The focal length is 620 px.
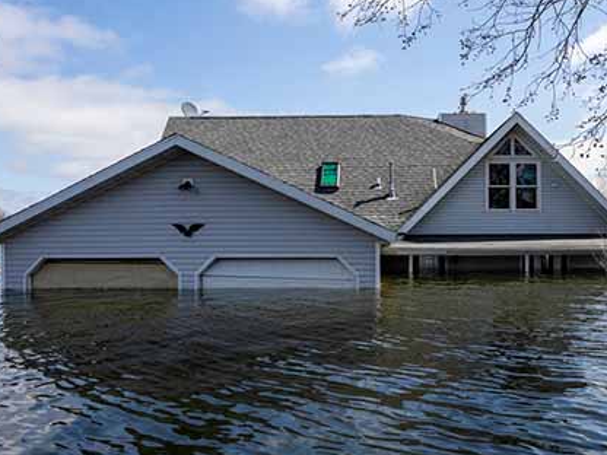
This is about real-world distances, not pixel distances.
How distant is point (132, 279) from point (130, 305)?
9.44 ft

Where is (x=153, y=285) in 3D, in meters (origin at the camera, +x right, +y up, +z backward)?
(-3.83, -1.51, -16.76)

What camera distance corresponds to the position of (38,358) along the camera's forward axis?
883 cm

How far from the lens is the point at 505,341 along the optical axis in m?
8.98

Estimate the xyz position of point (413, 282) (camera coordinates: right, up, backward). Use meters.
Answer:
(3.26, -1.62, -18.06)

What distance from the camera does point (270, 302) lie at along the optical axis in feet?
45.5

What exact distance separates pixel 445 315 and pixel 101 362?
6.29 metres

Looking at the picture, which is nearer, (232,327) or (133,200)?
(232,327)

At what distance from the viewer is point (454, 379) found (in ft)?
22.5

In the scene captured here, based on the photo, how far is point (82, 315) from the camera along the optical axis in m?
12.7

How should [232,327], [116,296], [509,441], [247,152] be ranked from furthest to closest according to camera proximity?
[247,152] > [116,296] > [232,327] > [509,441]

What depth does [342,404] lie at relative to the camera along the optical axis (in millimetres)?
6058

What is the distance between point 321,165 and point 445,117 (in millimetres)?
7841

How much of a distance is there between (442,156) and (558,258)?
5.44 metres

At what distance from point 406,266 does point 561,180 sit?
19.3 feet

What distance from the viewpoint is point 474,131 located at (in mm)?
26374

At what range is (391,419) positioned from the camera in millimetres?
5529

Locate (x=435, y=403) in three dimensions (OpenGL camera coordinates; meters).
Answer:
(1.30, -1.73, -5.98)

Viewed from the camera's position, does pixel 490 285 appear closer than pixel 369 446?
No

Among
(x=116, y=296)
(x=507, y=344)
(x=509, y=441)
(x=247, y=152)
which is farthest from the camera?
(x=247, y=152)

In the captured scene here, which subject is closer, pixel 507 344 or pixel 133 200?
pixel 507 344

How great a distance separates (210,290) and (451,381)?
401 inches

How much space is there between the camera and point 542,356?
25.8 ft
